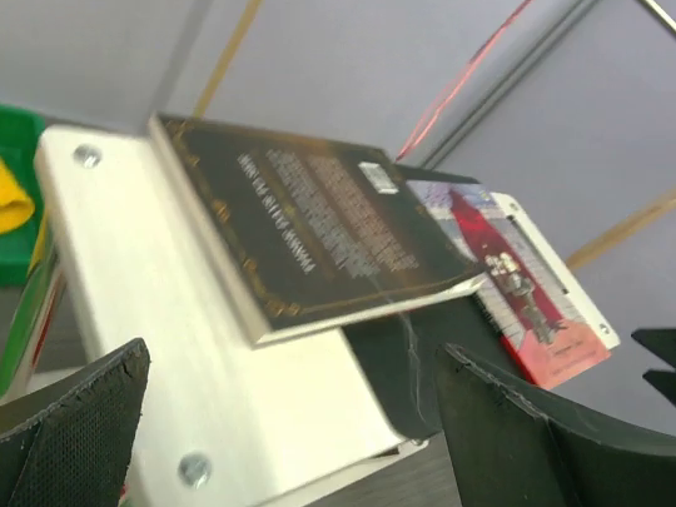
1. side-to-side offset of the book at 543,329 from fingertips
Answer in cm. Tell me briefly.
For the book at 543,329: 19.1 cm to the right.
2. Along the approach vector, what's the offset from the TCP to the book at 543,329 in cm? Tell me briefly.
13.9 cm ahead.
